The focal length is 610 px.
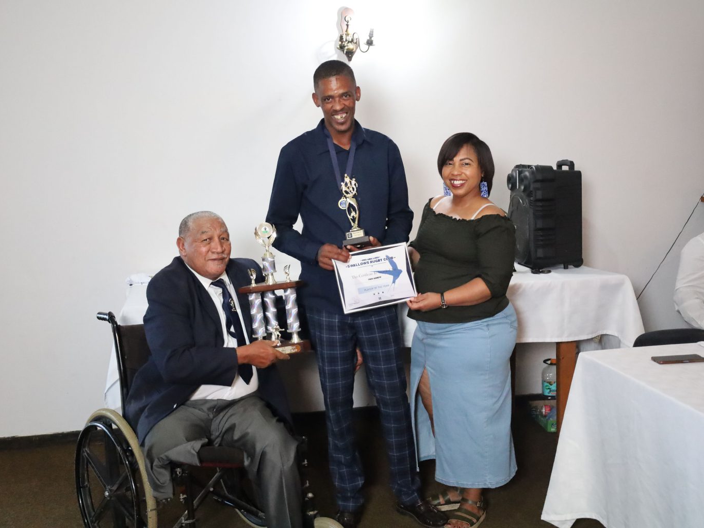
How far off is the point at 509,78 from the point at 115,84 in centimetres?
218

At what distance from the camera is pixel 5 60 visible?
3.22 meters

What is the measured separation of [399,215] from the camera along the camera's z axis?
2.53 meters

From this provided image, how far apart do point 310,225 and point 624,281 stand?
1.57 metres

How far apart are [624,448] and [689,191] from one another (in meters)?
2.63

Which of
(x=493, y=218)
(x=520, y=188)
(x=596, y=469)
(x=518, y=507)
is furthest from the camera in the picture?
(x=520, y=188)

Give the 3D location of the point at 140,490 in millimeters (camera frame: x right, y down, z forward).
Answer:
(-941, 1004, 2716)

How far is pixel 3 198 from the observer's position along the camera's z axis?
331cm

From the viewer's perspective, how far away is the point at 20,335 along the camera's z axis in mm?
3436

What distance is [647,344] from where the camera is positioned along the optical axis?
7.41 feet

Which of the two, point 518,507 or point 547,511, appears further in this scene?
point 518,507

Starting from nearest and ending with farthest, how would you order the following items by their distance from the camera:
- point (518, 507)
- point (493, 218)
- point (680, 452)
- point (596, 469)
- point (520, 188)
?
point (680, 452)
point (596, 469)
point (493, 218)
point (518, 507)
point (520, 188)

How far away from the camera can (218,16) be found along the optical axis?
3.27 meters

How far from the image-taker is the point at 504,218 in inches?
86.4

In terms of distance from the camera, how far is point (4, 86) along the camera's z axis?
323 centimetres

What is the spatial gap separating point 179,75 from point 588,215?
2.48 m

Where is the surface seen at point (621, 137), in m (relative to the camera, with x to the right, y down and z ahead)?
(1.61, -0.76, 3.61)

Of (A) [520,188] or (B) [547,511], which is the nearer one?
(B) [547,511]

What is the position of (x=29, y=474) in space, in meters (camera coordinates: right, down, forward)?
(-1.68, 1.10, 3.20)

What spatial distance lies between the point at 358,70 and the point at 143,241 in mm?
1522

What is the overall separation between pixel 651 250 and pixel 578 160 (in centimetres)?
74

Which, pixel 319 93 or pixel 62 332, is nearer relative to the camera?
pixel 319 93

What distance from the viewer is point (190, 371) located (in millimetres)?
2067
